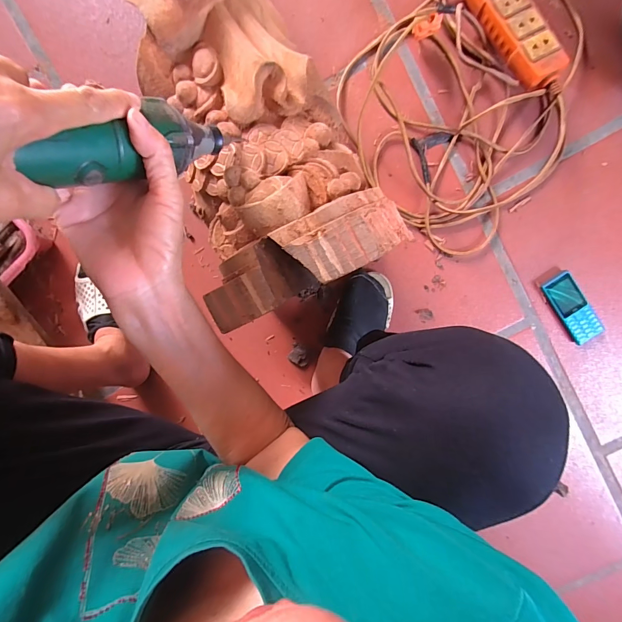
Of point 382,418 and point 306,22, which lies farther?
point 306,22

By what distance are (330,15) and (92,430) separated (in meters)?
0.679

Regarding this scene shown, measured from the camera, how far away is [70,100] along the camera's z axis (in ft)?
0.596

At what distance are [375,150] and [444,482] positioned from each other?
20.51 inches

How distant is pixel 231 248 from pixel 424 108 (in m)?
0.426

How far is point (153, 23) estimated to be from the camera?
0.321m

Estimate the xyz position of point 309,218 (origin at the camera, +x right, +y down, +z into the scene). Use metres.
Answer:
(-0.002, -0.087, 0.334)

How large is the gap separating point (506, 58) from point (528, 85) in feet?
0.179

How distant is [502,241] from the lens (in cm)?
62.0

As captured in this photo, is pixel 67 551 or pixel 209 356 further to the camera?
pixel 209 356

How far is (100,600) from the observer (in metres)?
0.207

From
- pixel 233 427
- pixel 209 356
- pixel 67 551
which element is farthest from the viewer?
pixel 233 427

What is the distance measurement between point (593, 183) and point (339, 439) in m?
0.622

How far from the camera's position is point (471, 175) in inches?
23.39

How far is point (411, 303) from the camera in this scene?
0.635m

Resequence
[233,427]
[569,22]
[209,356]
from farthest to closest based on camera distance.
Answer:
[569,22], [233,427], [209,356]

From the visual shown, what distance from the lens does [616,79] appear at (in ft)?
1.860

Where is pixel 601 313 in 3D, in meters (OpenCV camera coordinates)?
(0.505, 0.003, 0.641)

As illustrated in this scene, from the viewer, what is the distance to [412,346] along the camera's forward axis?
275mm

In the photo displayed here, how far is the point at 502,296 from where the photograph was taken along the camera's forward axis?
63.5cm

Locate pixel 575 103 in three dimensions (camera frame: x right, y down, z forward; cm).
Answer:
(42.6, -33.6, 58.3)

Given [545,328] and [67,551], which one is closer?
[67,551]

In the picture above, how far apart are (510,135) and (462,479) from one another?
0.587 m
